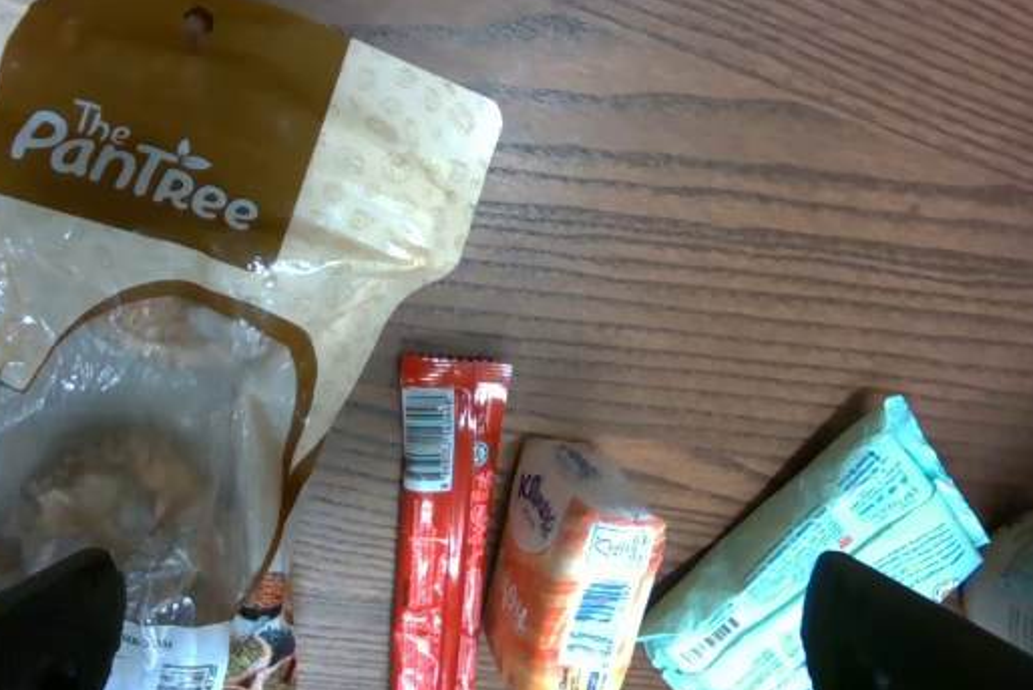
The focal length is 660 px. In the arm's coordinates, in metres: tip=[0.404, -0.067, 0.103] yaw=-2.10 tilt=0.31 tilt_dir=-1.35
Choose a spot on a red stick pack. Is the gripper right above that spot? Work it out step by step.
Red stick pack: at (451, 391)
Going straight down, the gripper lands at: (369, 380)
Offset right in the picture ≈ 0.023 m
Offset up in the picture ≈ -0.002 m
Picture right, in the arm's axes = (cos(yaw), sin(yaw)) = (cos(-2.10), sin(-2.10)) = (-0.505, -0.863)
Picture up, in the arm's axes = (-sin(yaw), cos(yaw)) = (0.863, -0.505)
Move = offset right · picture right + offset up · picture up = 0.023 · (-0.505, -0.863) + (-0.002) · (0.863, -0.505) = (-0.013, -0.019) m
Goal = tip + move = (0.404, -0.067) + (-0.013, -0.019) = (0.391, -0.086) m
Distance to move = √((-0.013)² + (-0.019)²) = 0.023 m
Lined up (within 0.02 m)? 0.023 ≥ 0.02, so no
